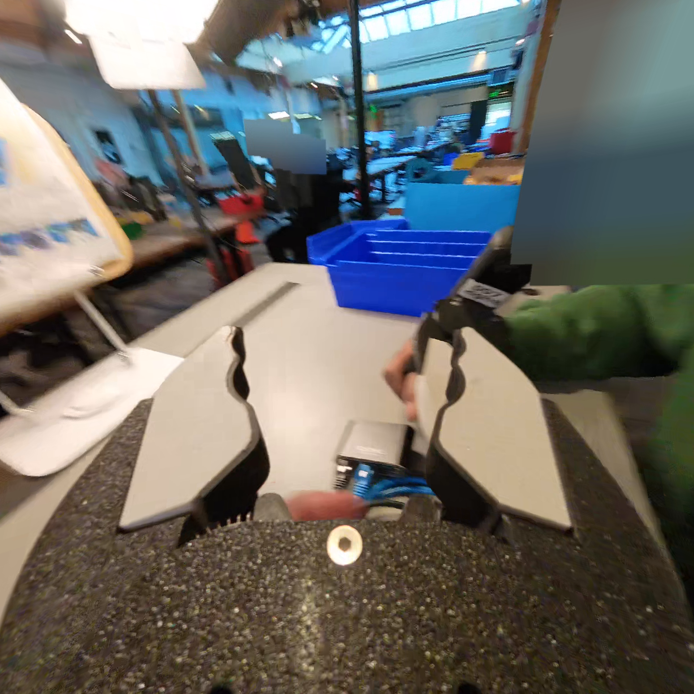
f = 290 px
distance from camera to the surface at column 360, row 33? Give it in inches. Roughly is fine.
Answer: 48in
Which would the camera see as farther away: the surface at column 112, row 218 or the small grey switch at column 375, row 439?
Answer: the surface at column 112, row 218
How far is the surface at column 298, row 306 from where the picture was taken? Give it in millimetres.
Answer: 631mm
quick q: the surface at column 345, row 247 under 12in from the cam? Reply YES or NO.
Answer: NO
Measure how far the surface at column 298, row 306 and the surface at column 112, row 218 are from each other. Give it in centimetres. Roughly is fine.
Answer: 33cm
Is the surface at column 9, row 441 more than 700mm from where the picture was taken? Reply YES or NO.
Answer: NO
